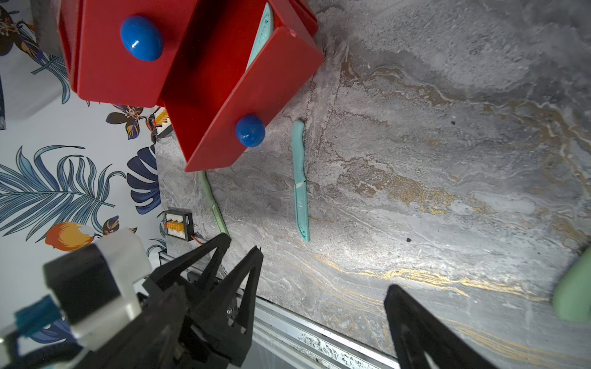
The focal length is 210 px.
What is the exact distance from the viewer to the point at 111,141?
609 millimetres

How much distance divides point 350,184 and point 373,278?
0.372ft

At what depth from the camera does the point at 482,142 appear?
188 mm

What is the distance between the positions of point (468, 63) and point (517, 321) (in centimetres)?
22.0

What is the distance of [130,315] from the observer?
0.139 metres

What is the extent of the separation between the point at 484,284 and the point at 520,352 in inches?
2.23

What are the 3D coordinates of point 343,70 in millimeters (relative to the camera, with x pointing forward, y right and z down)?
(261, 72, -130)

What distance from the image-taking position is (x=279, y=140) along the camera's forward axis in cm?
33.3

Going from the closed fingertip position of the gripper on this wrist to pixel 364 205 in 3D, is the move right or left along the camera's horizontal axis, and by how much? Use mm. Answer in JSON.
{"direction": "right", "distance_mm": 97}

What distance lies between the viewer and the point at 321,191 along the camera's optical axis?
0.294 metres

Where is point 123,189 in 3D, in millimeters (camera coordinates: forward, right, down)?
(626, -492, 26)

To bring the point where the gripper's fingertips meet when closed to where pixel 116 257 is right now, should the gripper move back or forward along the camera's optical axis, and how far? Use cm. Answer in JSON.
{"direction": "forward", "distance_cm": 3.8}

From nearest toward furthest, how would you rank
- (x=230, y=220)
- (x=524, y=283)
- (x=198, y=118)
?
(x=524, y=283), (x=198, y=118), (x=230, y=220)

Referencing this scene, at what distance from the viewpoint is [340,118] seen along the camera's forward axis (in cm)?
26.8

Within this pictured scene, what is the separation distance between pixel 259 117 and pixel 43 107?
2.139 ft

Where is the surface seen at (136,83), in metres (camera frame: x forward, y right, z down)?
(0.218, -0.158, -0.096)

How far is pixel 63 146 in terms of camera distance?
534 millimetres

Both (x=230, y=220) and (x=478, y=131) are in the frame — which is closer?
(x=478, y=131)

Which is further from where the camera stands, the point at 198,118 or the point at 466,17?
the point at 198,118

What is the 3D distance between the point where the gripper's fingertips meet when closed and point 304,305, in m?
0.273

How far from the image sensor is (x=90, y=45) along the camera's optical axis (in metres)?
0.173

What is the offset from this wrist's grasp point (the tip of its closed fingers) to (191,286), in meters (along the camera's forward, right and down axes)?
(0.089, -0.085, 0.037)

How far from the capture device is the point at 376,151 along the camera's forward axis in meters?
0.244

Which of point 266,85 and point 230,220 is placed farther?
point 230,220

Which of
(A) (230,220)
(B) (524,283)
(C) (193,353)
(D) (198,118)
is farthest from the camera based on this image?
(A) (230,220)

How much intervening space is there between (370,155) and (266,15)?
17.4cm

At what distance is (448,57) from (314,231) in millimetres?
240
